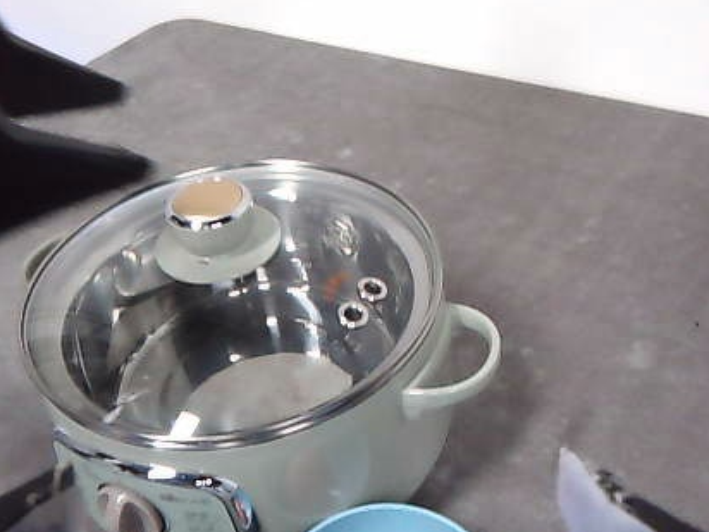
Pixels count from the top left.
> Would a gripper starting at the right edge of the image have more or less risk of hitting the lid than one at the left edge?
less
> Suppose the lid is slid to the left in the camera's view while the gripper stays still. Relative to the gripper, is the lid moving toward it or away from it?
away from it
